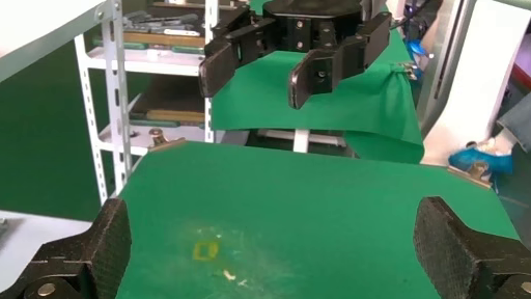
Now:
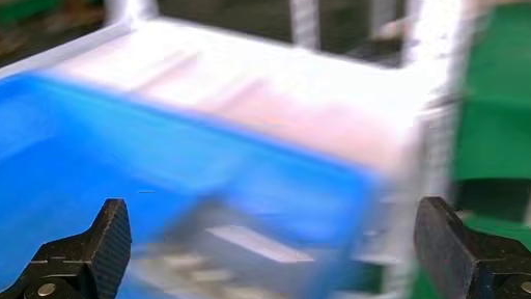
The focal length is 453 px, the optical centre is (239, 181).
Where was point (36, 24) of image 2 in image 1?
out of view
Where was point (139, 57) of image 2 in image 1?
out of view
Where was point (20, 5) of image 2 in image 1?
out of view
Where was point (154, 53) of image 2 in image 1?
out of view
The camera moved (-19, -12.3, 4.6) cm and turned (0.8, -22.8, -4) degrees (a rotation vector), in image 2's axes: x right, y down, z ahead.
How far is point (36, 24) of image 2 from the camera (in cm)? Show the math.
Match in image 1: out of view, so can't triangulate
Depth ≈ 378.6 cm
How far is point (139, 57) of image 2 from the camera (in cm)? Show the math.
Match in image 1: out of view, so can't triangulate
Depth ≈ 74.8 cm
